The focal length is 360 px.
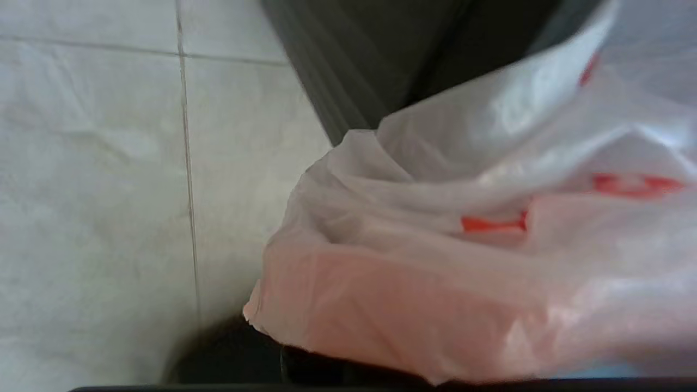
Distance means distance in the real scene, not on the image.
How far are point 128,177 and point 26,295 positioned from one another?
0.196m

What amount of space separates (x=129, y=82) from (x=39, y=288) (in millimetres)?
275

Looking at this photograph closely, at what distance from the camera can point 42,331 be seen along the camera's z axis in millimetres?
439

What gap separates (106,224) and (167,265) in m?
0.090

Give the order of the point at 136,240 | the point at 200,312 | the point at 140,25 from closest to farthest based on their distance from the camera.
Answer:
the point at 140,25 < the point at 136,240 < the point at 200,312

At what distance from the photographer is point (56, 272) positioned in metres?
0.396

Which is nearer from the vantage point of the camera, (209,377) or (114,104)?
(114,104)

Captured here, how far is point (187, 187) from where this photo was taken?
38.9 cm

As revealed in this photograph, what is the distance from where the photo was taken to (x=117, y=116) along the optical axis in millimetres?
322

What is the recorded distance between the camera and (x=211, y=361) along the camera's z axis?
1.578 ft

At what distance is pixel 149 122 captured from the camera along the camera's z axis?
1.098 ft

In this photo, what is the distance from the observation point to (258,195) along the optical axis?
1.409ft

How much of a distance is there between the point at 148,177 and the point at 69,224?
0.315 ft

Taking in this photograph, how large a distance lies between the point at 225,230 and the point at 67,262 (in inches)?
6.69

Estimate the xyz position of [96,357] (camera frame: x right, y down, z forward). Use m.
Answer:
(-0.356, 0.221, 0.499)

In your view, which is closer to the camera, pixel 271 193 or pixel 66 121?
pixel 66 121

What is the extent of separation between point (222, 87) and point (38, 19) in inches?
5.36

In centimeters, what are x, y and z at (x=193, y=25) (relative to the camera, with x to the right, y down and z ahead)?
(-13.2, -15.1, 30.1)

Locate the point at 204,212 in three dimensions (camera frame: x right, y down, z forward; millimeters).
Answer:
(-168, 12, 416)

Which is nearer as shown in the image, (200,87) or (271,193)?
(200,87)

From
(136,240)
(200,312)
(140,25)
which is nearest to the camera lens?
(140,25)

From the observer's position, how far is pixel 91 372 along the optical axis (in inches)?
20.26

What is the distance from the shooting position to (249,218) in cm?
44.3
